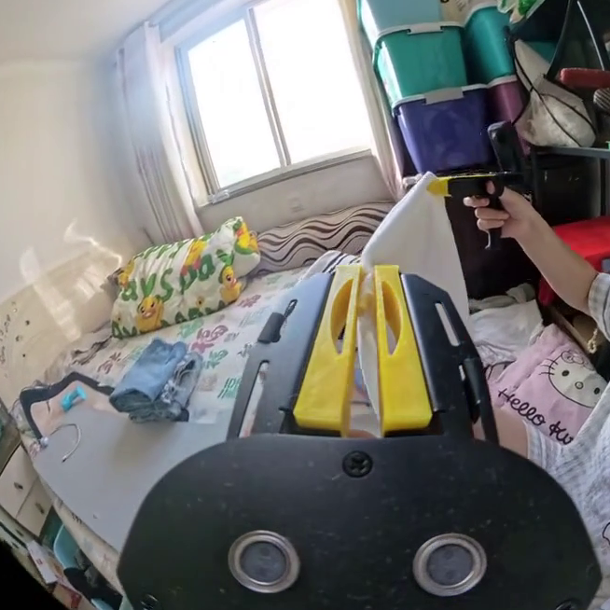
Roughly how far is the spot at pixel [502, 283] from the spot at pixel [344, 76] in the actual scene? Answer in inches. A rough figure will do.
Roughly 66 inches in a straight line.
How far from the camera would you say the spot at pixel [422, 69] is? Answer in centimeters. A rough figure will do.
About 65 centimeters from the camera.
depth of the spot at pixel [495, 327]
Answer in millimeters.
About 854 millimeters.
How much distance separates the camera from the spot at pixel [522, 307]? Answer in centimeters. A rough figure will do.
That's 83 centimeters.
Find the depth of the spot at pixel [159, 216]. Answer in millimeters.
Roughly 1998 millimeters from the viewpoint.
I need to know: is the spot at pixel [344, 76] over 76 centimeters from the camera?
yes
